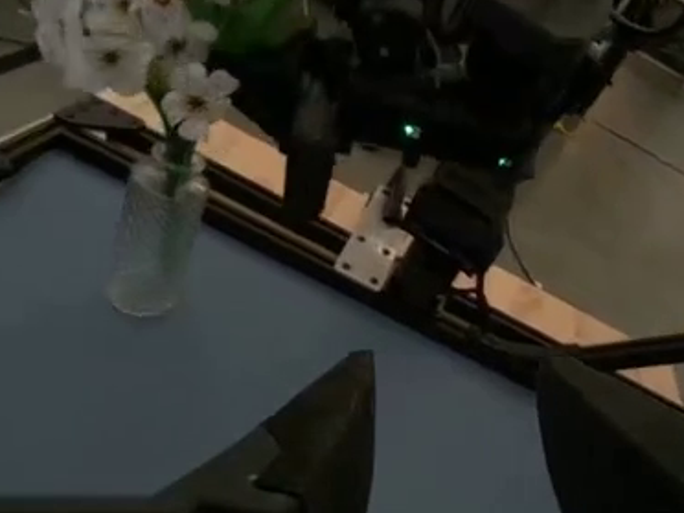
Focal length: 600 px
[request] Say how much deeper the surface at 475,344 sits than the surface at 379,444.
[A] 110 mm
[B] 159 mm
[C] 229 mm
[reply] A
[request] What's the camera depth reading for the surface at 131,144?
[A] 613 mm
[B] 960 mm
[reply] A
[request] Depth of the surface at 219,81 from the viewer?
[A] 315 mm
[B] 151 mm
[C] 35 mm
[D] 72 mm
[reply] A
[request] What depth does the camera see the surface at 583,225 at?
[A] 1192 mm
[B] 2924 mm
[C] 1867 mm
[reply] B
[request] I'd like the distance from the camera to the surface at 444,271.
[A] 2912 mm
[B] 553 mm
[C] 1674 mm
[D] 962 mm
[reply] B
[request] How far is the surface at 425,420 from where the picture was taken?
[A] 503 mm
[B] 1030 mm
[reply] A
